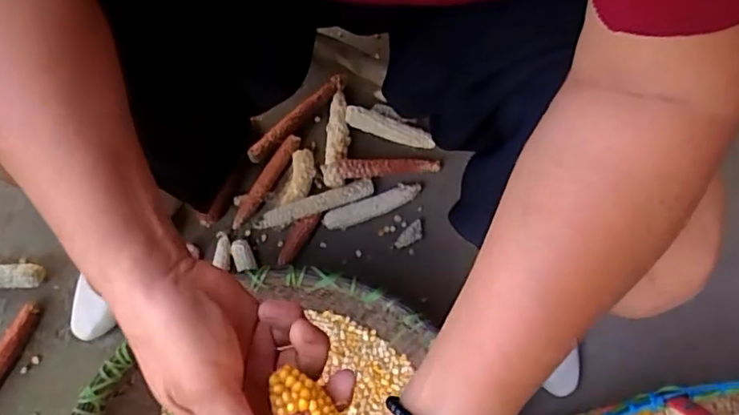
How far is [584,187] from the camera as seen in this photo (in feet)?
0.903

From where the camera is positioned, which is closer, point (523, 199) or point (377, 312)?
point (523, 199)

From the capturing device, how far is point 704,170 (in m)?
0.272

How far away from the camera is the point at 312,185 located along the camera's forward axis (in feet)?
2.701

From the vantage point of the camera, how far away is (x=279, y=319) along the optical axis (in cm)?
30.0

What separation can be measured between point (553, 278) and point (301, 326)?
12.9 cm

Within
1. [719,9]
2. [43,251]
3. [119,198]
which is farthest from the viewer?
[43,251]

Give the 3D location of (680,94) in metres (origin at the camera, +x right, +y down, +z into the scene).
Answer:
(0.143, -0.052, 0.258)

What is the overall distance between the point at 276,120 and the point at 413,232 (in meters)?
0.260

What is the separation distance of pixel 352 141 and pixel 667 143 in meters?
0.595

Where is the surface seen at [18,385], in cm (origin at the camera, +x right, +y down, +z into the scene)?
(-47.8, 24.2, 76.5)

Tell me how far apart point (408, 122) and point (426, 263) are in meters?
0.208

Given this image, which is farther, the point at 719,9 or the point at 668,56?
the point at 668,56

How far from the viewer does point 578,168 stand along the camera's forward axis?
278 millimetres

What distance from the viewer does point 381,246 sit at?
0.817 metres

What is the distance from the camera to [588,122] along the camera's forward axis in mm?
281

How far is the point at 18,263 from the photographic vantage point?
2.614 ft

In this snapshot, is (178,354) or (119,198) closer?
(178,354)

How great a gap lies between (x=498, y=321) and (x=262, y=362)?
0.133m

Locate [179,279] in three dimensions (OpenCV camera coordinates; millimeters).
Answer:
(-96, 36, 285)

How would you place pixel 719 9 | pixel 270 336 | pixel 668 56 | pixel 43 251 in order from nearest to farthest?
pixel 719 9, pixel 668 56, pixel 270 336, pixel 43 251

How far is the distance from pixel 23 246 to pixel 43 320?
114 mm

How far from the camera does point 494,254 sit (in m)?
0.294
